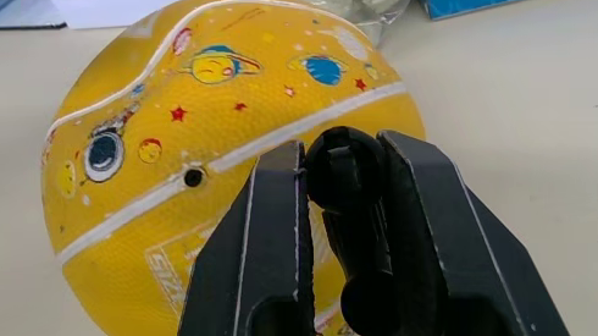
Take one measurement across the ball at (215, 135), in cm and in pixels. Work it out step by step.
Real size: about 13.3 cm
Opposite edges: (63, 269), (345, 21)
Apparent size = sqrt((345 - 63)^2 + (269 - 21)^2) = 376 px
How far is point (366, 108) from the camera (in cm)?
15.4
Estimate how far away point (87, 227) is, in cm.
14.6
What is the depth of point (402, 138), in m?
0.097
